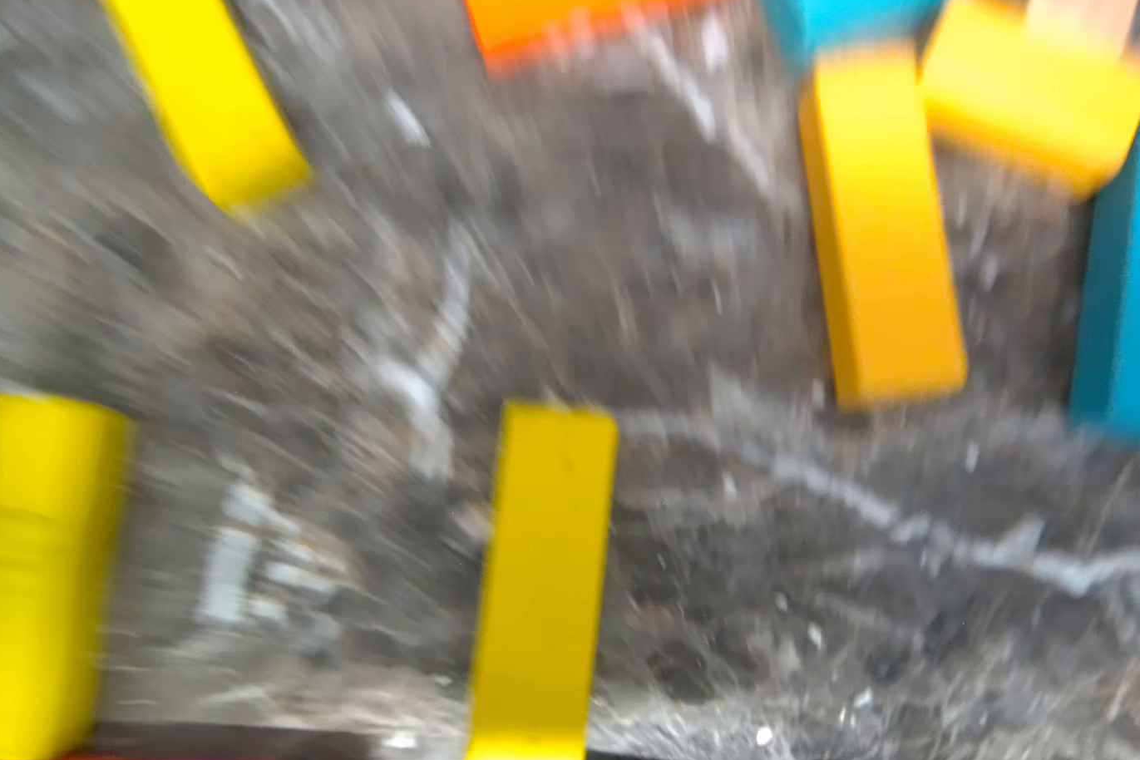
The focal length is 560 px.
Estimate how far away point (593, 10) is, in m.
0.174
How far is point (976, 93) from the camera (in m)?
0.160
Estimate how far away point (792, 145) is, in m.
0.176
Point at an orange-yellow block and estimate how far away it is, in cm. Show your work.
Pixel: (864, 130)
Opposite edges: (853, 53), (904, 399)
Span in the image = √((904 − 853)² + (399 − 53)²) = 350 px
Real span ≈ 9.6 cm
Depth = focal length × real span ÷ span in the image = 560 × 9.6 ÷ 350 = 15.4 cm
